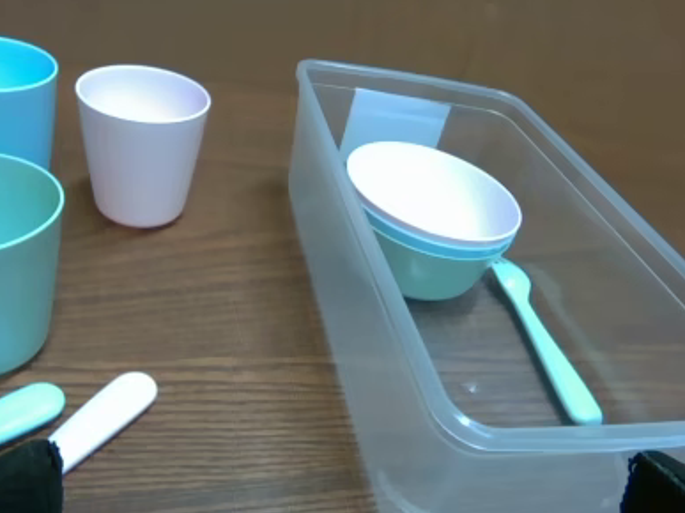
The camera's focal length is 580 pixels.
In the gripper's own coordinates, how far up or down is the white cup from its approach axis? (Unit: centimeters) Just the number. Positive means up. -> 0.3
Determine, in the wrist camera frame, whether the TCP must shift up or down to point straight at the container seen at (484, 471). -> down
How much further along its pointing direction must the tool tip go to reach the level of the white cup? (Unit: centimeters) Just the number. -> 30.8
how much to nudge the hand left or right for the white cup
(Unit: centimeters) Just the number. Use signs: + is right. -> -13.3
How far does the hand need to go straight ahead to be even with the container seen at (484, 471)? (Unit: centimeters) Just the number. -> 7.6
